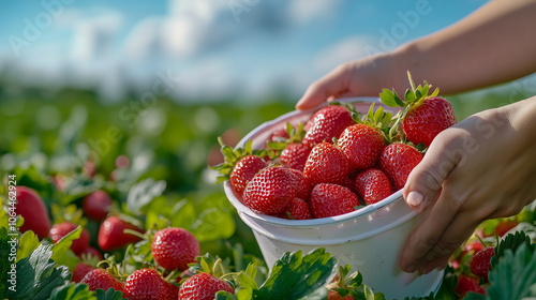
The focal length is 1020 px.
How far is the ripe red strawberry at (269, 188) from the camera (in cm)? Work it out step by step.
Edges: (243, 191), (296, 191)
Real span: about 4.0 cm
Span in the image = 296 - 243 = 53 px
Distance = focal length * real span / span in the image = 1020 * 4.0 / 53 = 77.0 cm
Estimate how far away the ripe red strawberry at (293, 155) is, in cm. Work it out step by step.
Edges: (299, 143), (289, 168)
Real span: about 2.2 cm
Span in the image = sqrt((299 - 289)^2 + (168 - 143)^2) = 27 px
Distance = focal length * real span / span in the image = 1020 * 2.2 / 27 = 83.1 cm
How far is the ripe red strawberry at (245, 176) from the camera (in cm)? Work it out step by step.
Edges: (261, 158), (233, 192)
Real span: about 3.5 cm
Span in the image = sqrt((261 - 233)^2 + (192 - 158)^2) = 44 px
Distance = focal length * real span / span in the image = 1020 * 3.5 / 44 = 81.1 cm
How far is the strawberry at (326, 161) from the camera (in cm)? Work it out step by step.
Edges: (304, 166), (349, 167)
Real span: about 3.5 cm
Span in the image = sqrt((349 - 304)^2 + (167 - 166)^2) = 45 px
Distance = focal length * real span / span in the image = 1020 * 3.5 / 45 = 79.3 cm
